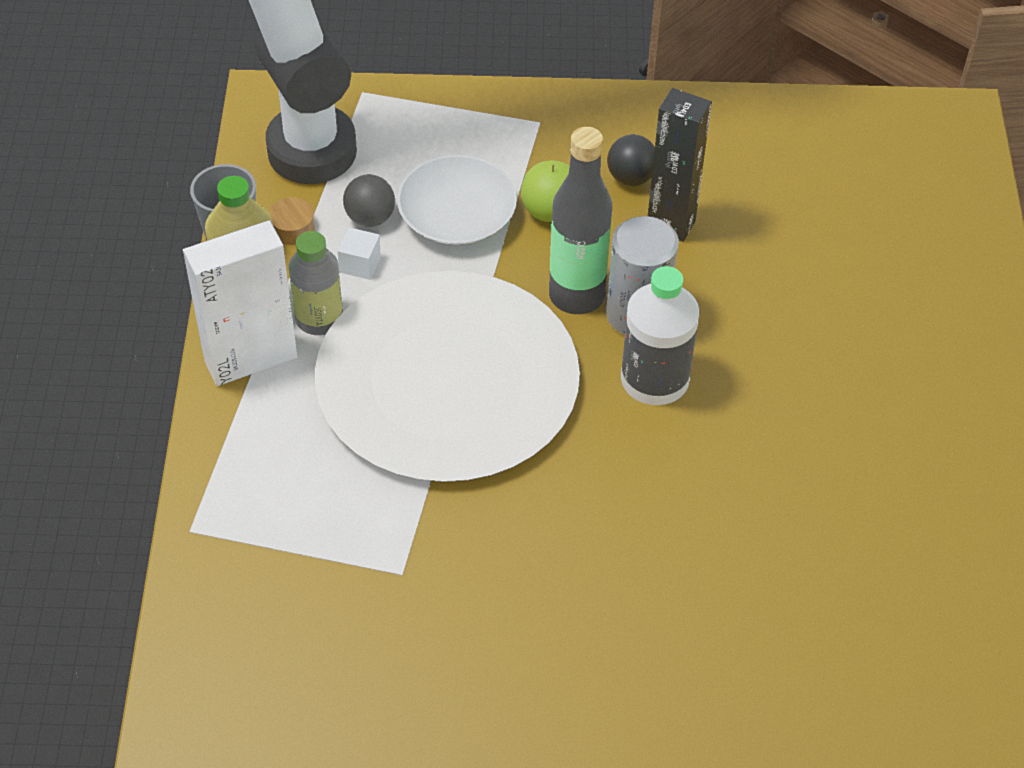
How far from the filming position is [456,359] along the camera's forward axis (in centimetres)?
189.3

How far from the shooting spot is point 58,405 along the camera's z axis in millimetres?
2969

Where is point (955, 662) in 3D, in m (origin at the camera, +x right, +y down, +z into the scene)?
(0.407, 0.256, 1.695)

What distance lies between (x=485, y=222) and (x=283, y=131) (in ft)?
0.82

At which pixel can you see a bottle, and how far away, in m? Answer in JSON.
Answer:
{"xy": [315, 284], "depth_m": 1.850}

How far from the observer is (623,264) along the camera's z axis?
1836mm

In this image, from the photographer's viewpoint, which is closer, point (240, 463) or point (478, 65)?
point (240, 463)

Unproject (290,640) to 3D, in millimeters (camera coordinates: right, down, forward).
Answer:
(-204, 236, 1700)

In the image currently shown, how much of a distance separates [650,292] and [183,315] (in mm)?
1473

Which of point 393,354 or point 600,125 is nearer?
point 393,354

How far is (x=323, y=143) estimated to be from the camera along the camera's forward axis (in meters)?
2.02

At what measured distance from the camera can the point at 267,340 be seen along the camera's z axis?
1.85 meters

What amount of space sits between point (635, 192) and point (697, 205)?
82 mm

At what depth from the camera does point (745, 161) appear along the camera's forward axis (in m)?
2.08

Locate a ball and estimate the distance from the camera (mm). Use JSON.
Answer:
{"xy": [631, 159], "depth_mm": 2008}

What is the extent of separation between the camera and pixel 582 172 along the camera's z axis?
179.0 cm

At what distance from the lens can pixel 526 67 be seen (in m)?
3.46

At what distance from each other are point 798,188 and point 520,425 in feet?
1.50
